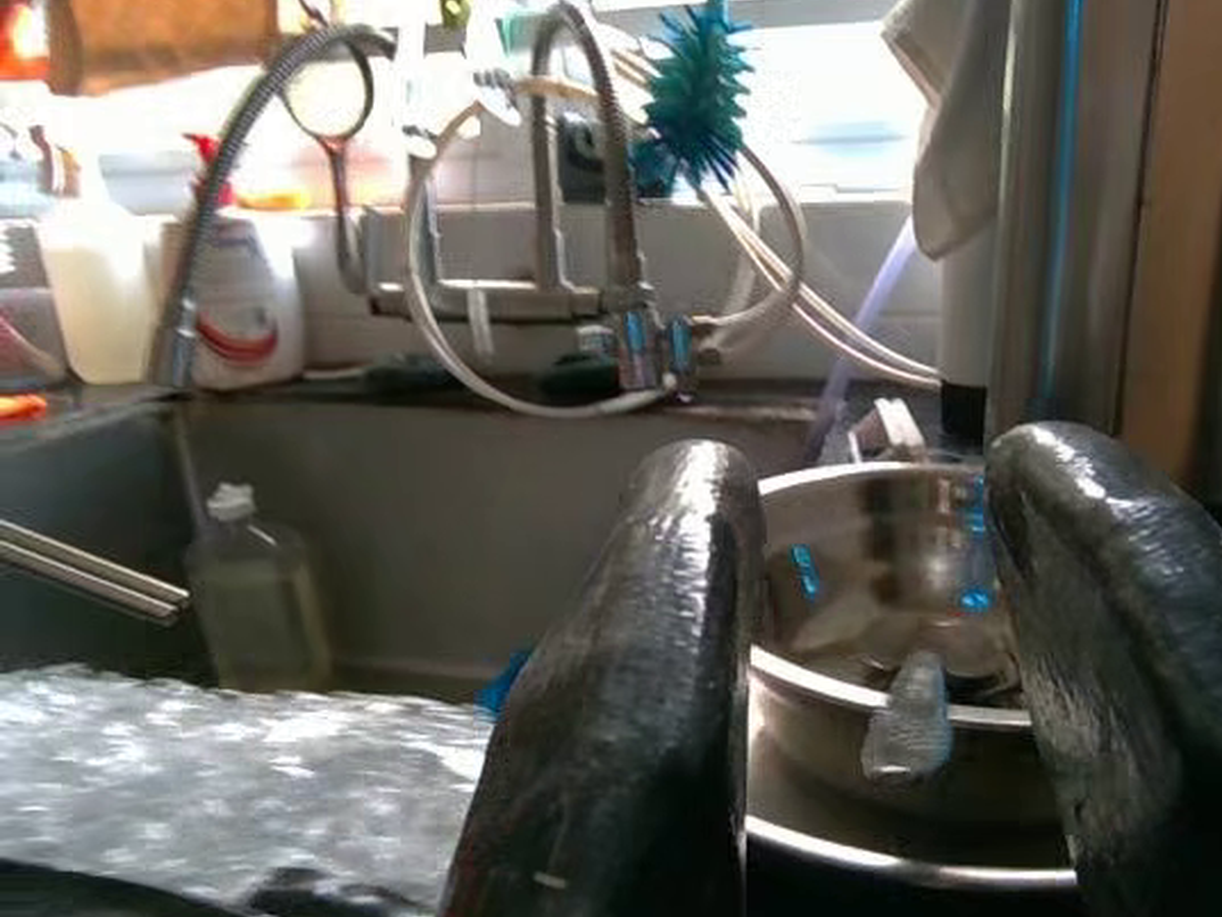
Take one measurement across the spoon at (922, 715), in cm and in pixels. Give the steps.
Real size: about 1.4 cm
Opposite edges: (872, 715), (950, 715)
Apparent size = 950 - 872 = 78 px
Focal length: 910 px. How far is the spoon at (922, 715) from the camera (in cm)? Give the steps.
Distance = focal length * real size / apparent size = 910 * 1.4 / 78 = 16.3 cm
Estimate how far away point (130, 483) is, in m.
0.682
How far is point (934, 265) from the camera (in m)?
0.591
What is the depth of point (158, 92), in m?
0.740
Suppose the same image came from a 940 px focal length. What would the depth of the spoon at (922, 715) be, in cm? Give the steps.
Distance = focal length * real size / apparent size = 940 * 1.4 / 78 = 16.9 cm
